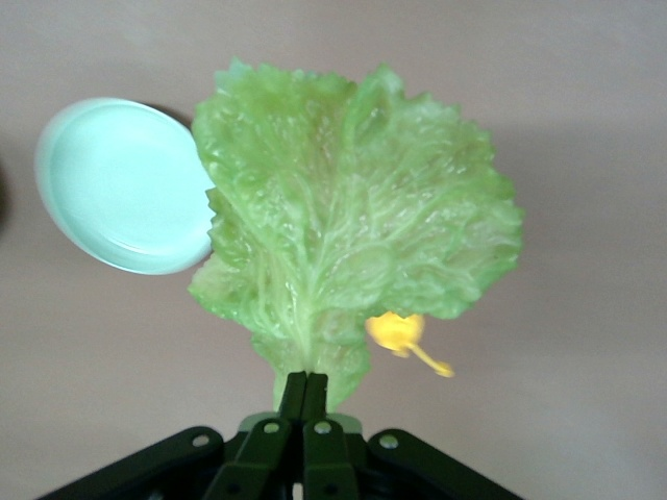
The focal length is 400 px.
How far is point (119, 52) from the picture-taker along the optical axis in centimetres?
41.2

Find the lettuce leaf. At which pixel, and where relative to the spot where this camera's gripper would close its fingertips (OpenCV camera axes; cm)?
(344, 240), offset (1.4, -6.4, -1.7)

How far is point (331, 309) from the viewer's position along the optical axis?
149 mm

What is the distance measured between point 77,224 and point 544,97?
1.780 ft

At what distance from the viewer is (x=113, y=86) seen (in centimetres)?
42.5

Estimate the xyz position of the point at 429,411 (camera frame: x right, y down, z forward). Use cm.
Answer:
(14.2, 24.3, 60.8)

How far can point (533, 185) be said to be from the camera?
0.460m

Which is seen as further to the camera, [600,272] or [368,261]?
[600,272]

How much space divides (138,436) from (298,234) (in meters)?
0.657

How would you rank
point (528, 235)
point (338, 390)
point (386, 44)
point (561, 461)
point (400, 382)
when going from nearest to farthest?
point (338, 390) < point (386, 44) < point (528, 235) < point (400, 382) < point (561, 461)

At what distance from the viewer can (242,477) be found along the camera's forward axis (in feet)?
0.296

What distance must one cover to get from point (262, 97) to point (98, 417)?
0.667 meters

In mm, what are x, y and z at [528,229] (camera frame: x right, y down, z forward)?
(231, -26, 481)

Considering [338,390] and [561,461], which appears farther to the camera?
[561,461]

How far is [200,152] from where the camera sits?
0.502ft

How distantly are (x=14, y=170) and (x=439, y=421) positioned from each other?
0.657 meters

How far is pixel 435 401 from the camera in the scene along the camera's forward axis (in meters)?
0.598

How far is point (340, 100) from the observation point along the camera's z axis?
0.151 m
